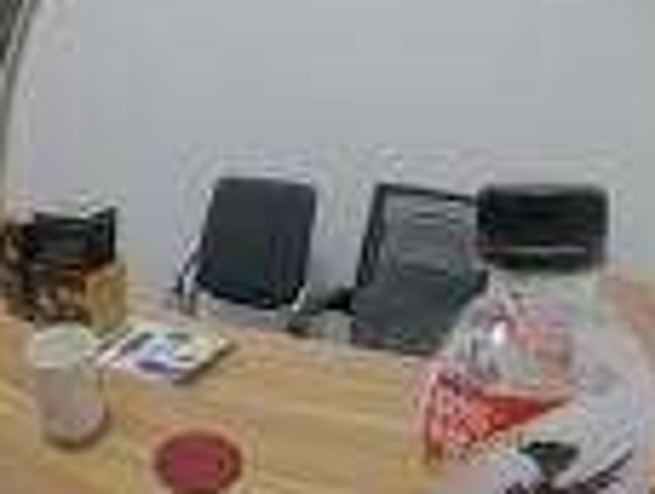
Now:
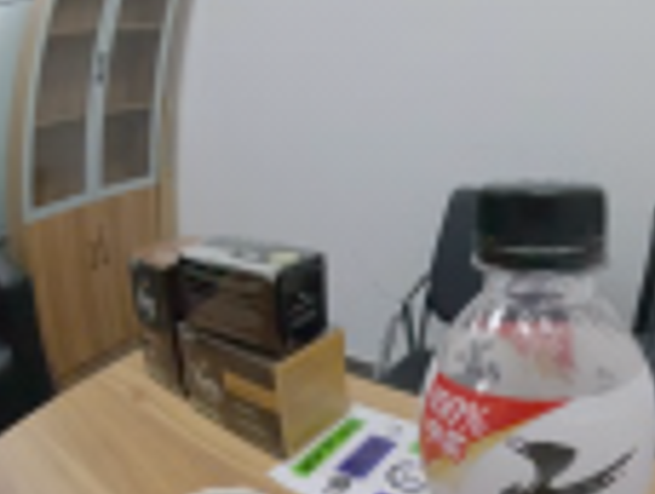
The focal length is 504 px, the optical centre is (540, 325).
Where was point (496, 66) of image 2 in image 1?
[263, 69]
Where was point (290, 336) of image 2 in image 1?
[96, 257]
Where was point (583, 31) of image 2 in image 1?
[337, 37]
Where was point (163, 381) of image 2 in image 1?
[16, 313]
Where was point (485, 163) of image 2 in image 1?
[247, 155]
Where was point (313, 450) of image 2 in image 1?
[109, 339]
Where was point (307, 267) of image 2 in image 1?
[107, 214]
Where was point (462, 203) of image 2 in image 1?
[224, 190]
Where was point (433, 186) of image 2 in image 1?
[204, 177]
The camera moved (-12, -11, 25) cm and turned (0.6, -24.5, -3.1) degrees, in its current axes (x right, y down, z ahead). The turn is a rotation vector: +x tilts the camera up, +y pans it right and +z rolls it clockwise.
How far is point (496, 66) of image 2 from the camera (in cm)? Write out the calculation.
Match in image 1: (263, 69)
Lens distortion: too large to triangulate
Estimated depth ≈ 139.2 cm
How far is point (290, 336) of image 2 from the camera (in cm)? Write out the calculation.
Match in image 1: (96, 257)
Lens distortion: too large to triangulate
Estimated depth ≈ 36.4 cm
